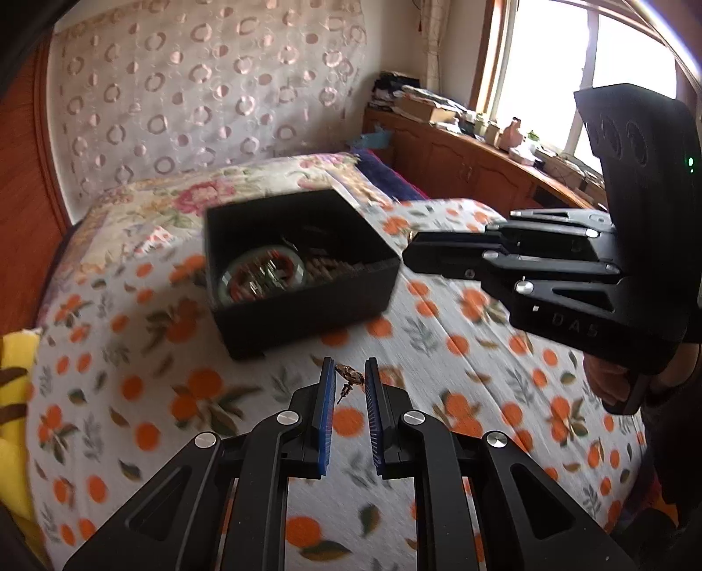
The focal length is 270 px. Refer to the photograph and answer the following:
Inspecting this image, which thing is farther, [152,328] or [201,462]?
[152,328]

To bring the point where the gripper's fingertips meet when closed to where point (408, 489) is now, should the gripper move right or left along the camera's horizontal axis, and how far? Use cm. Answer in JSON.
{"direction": "right", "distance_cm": 3.4}

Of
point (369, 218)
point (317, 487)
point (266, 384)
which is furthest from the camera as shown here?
point (369, 218)

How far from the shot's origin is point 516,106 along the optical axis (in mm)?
1219

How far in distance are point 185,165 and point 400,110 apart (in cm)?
160.0

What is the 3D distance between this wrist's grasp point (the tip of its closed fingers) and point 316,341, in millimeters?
68

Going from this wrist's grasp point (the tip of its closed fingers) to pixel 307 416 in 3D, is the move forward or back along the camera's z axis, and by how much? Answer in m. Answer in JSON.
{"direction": "back", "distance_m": 0.048}

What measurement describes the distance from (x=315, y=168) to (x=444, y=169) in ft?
2.64

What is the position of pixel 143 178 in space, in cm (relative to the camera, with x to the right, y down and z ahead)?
(-148.5, -86.1, 135.9)

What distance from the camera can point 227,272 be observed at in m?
0.21

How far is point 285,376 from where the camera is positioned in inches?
6.76

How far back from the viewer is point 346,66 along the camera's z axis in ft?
4.83

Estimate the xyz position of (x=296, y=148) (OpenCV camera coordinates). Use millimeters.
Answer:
(-423, -1167, 1832)

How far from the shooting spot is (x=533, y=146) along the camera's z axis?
1.14m

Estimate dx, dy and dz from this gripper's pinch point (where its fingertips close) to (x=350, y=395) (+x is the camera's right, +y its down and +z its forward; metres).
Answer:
(0.000, 0.028, 0.037)

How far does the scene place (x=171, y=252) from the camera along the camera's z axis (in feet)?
0.80

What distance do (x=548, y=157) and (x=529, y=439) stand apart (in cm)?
167.7

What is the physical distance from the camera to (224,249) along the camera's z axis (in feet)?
0.76

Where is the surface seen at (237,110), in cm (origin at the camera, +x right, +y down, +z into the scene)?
(-79.2, -130.9, 142.1)

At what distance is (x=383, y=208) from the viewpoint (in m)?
0.34

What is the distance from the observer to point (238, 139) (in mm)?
1579

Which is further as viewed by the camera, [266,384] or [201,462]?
[266,384]

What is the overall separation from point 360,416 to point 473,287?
179mm

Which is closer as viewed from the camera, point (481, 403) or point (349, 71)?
point (481, 403)

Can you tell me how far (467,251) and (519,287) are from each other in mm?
39

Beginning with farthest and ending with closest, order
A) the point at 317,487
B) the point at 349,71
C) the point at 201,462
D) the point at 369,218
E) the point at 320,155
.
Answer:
the point at 349,71, the point at 320,155, the point at 369,218, the point at 317,487, the point at 201,462

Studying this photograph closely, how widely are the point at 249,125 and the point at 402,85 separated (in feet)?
3.81
